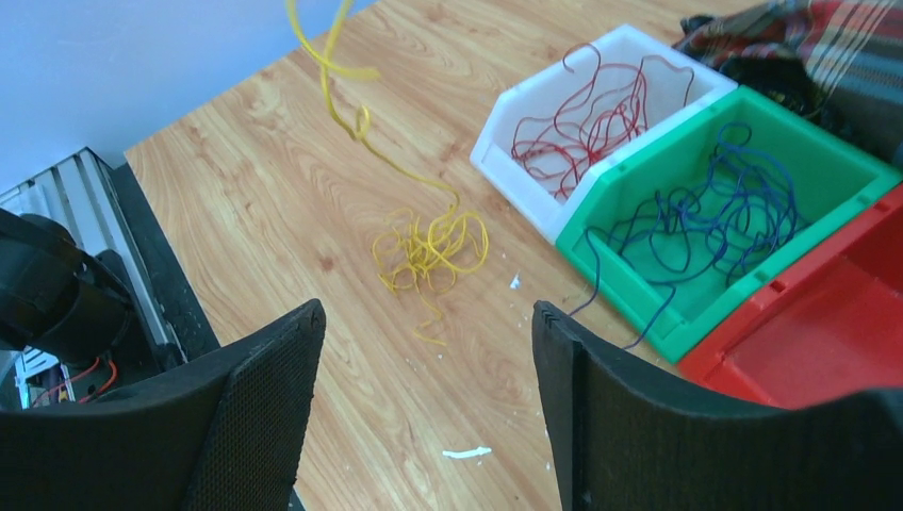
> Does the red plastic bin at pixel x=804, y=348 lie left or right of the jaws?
right
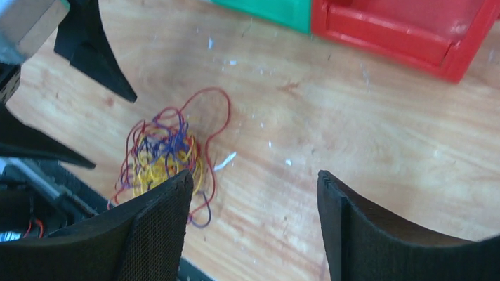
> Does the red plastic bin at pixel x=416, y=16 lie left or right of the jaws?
right
